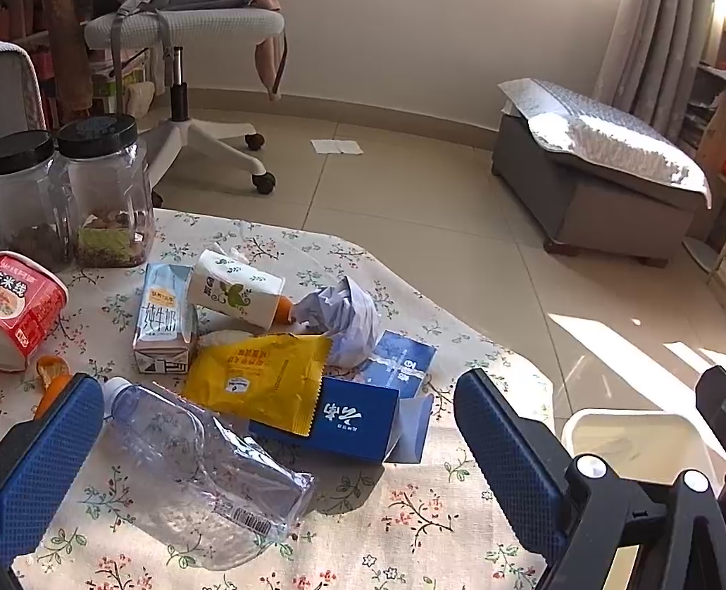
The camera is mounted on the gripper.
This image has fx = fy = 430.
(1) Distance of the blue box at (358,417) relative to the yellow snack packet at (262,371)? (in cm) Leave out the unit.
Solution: 7.9
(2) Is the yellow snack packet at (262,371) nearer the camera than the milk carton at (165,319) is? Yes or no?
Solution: Yes
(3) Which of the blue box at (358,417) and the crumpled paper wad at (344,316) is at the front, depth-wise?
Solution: blue box
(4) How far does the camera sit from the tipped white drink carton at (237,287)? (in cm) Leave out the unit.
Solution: 36.2
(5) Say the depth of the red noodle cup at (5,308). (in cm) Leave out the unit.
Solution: 27.8
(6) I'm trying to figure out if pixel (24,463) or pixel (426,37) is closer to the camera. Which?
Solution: pixel (24,463)
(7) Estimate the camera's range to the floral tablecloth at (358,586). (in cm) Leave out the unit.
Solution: 24.7
